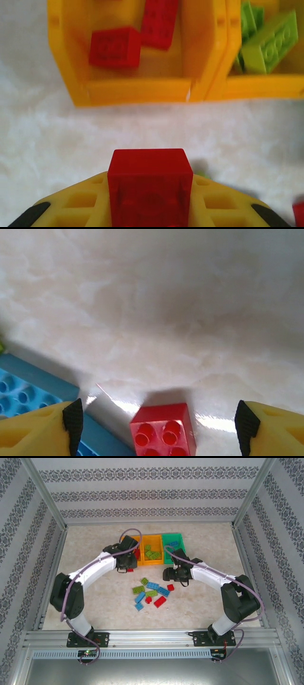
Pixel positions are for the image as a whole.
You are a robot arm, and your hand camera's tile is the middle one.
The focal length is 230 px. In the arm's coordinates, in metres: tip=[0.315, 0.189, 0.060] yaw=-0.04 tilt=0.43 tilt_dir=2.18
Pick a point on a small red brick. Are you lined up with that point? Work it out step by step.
Small red brick: at (165, 441)
Spot straight below the gripper: (180, 374)
Error right in the image ≈ -0.004 m
Error up in the image ≈ -0.031 m
Image right, in the arm's axes = (cos(yaw), sin(yaw)) = (cos(-0.04), sin(-0.04)) = (0.999, -0.040)
Image up, in the arm's axes = (-sin(yaw), cos(yaw)) = (0.040, 0.999)
Move = error right · image right + error up · image up = -0.004 · (0.999, -0.040) + (-0.031) · (0.040, 0.999) = (-0.005, -0.031) m
Target = tip + move = (0.315, 0.189) + (-0.005, -0.031) = (0.310, 0.158) m
Length of the move = √((-0.005)² + (-0.031)²) = 0.031 m
Lined up (within 0.02 m)? 0.031 ≥ 0.02, so no
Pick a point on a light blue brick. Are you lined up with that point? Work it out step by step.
Light blue brick: at (20, 388)
Spot straight below the gripper: (180, 374)
Error right in the image ≈ -0.100 m
Error up in the image ≈ -0.011 m
Image right, in the arm's axes = (cos(yaw), sin(yaw)) = (cos(-0.04), sin(-0.04)) = (0.999, -0.040)
Image up, in the arm's axes = (-sin(yaw), cos(yaw)) = (0.040, 0.999)
Move = error right · image right + error up · image up = -0.100 · (0.999, -0.040) + (-0.011) · (0.040, 0.999) = (-0.100, -0.007) m
Target = tip + move = (0.315, 0.189) + (-0.100, -0.007) = (0.215, 0.182) m
Length of the move = √((-0.100)² + (-0.007)²) = 0.100 m
Lined up (within 0.02 m)? 0.100 ≥ 0.02, so no
